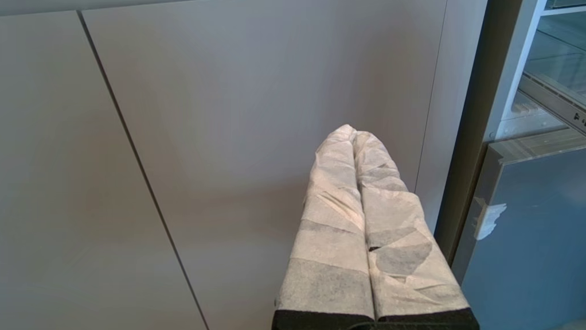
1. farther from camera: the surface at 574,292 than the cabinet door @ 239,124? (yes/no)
Yes
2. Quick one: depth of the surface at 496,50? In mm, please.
Roughly 556mm
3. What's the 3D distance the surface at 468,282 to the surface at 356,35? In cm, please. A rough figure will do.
Roughly 62cm
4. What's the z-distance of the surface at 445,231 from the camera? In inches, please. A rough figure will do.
Roughly 32in
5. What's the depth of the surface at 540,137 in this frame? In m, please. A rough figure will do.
Roughly 0.65m
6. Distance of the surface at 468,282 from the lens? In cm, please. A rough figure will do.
Roughly 81cm
